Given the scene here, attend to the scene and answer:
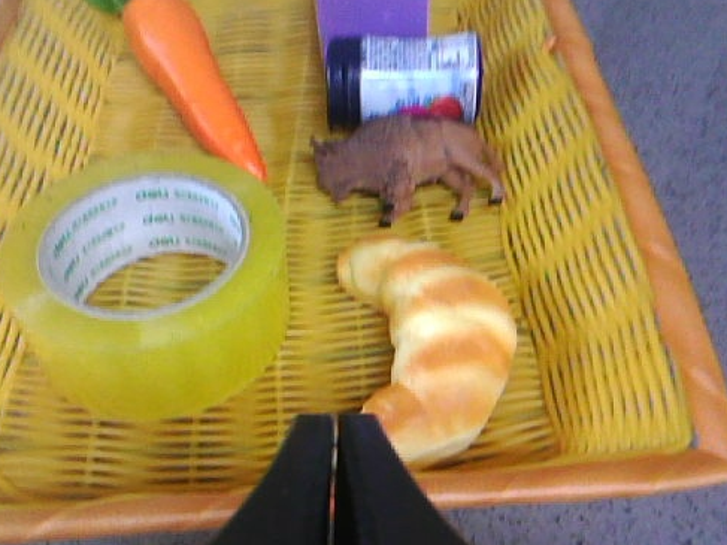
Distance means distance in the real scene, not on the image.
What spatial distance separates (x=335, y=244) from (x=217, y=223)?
0.06 m

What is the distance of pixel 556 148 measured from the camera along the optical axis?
33.6cm

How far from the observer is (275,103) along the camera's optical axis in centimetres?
41.3

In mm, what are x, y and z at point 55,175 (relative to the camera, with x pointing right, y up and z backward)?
(-150, 47, -356)

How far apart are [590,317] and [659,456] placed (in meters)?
0.08

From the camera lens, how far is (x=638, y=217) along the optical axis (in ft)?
0.91

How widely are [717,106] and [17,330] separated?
15.15 inches

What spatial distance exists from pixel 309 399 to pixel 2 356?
5.02 inches

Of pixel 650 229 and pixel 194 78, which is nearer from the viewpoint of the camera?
pixel 650 229

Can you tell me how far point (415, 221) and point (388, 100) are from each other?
0.07 m

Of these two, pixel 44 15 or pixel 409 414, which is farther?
pixel 44 15

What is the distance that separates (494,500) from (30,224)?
0.672ft

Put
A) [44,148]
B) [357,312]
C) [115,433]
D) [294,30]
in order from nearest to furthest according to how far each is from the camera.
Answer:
[115,433]
[357,312]
[44,148]
[294,30]

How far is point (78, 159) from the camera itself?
37.3 cm

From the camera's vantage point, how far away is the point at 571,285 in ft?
0.98

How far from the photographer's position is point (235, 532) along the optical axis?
77 millimetres

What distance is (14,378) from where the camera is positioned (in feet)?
0.98

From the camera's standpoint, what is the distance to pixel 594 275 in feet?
0.94

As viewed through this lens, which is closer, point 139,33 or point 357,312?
point 357,312

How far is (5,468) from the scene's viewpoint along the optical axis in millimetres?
274

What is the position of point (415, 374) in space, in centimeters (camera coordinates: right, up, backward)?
(1.9, -3.7, -26.6)

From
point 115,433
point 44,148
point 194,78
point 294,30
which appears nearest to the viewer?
point 115,433

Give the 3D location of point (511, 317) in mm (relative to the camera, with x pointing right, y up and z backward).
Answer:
(57, -17, -285)
